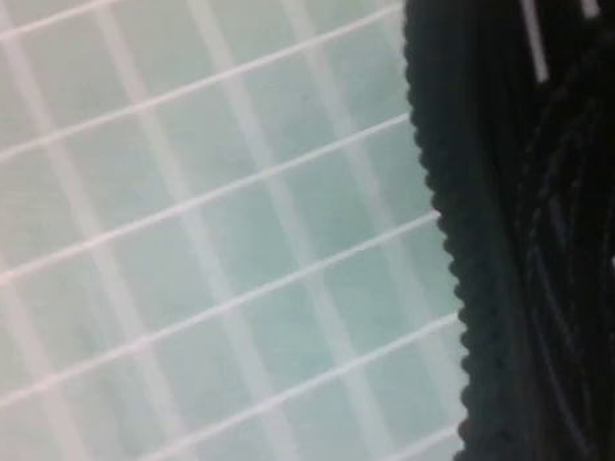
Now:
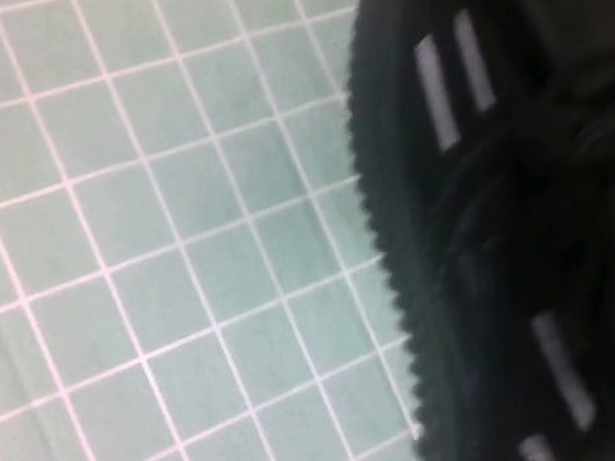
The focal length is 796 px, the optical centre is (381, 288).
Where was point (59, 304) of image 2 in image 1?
[178, 344]
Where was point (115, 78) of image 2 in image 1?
[231, 78]
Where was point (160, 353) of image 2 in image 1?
[287, 396]
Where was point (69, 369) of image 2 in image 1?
[190, 417]
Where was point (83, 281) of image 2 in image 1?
[203, 317]
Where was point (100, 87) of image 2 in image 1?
[215, 90]
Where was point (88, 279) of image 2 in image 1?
[208, 315]
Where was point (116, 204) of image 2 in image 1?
[236, 227]
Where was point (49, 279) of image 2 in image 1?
[166, 316]
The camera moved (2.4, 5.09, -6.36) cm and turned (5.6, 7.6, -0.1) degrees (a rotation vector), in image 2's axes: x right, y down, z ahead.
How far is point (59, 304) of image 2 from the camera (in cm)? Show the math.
Match in image 1: (178, 344)
Lens distortion: small
Corrected for the turn = (178, 344) rotated by (-5.6, -7.6, 0.1) degrees = (57, 427)
Parallax in y = 427 - 304 = 123 px
Pixels from centre = 427 - 288 = 139 px
Depth = (focal length * move down - pixels from centre * move ahead) / parallax = (796 * 5.09 - 139 * (-6.36)) / 123 = (4051.64 - (-884.04)) / 123 = 4935.68 / 123 = 40.1 cm
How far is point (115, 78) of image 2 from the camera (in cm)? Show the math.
Match in image 1: (231, 78)
Lens distortion: small
Corrected for the turn = (231, 78) rotated by (-5.6, -7.6, 0.1) degrees = (123, 153)
Parallax in y = 153 - 78 = 75 px
Pixels from centre = 153 - 288 = -135 px
Depth = (focal length * move down - pixels from centre * move ahead) / parallax = (796 * 5.09 - (-135) * (-6.36)) / 75 = (4051.64 - 858.6) / 75 = 3193.04 / 75 = 42.6 cm
